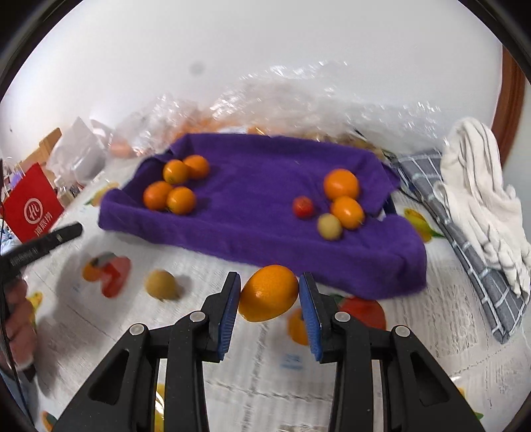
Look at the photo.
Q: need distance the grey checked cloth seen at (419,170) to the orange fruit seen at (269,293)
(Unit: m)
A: 0.293 meters or so.
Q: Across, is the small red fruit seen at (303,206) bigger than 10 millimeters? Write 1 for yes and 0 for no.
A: 1
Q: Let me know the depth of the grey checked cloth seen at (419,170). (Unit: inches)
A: About 9.7 inches.
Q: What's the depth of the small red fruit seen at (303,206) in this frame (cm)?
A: It's roughly 20.9 centimeters from the lens.
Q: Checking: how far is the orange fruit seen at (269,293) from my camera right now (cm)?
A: Approximately 11.5 centimeters.
